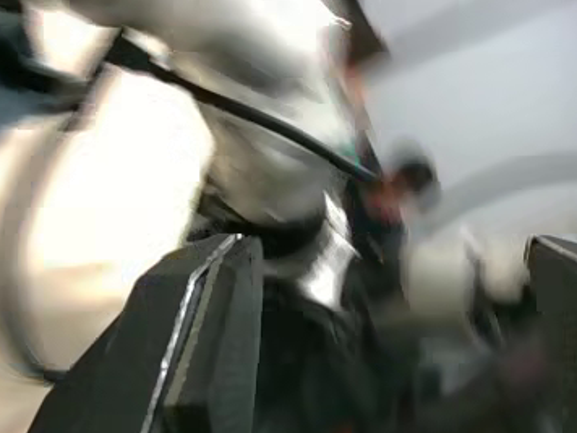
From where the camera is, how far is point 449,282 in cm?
34.9

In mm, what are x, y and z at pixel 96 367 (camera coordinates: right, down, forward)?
(-19, 15, 64)

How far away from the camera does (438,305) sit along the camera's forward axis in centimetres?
34.4

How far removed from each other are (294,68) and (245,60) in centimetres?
2.2

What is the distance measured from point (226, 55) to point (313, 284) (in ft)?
0.544

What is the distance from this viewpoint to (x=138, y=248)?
0.352 metres

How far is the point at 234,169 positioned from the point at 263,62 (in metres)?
0.074

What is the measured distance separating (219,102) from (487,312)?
0.558 ft

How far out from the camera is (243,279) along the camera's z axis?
0.081 m

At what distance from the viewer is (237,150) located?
12.17 inches

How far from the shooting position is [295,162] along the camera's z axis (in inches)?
12.21

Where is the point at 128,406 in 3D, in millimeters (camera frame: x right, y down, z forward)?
(-14, 17, 59)

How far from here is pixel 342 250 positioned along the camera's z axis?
394 mm

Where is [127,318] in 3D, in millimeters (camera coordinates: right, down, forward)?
(-17, 11, 70)

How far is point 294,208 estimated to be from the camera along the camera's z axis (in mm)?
345

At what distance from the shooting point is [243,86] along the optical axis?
0.275 metres
